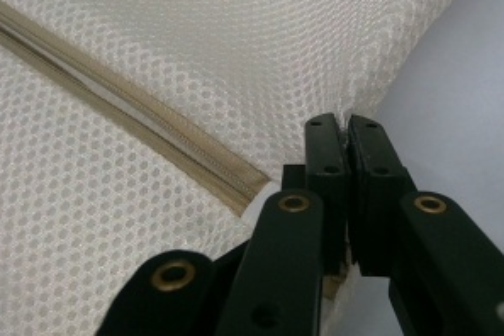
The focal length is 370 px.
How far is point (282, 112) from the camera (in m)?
0.110
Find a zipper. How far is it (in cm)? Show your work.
Location: (119, 121)
Opposite edges: (88, 104), (111, 72)
Apparent span = √((111 - 88)² + (104 - 72)²) = 39 px
True span ≈ 1.2 cm
Depth = focal length · true span / apparent span = 370 · 1.2 / 39 = 11.4 cm
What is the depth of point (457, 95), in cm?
14.7
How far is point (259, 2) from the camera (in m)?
0.154
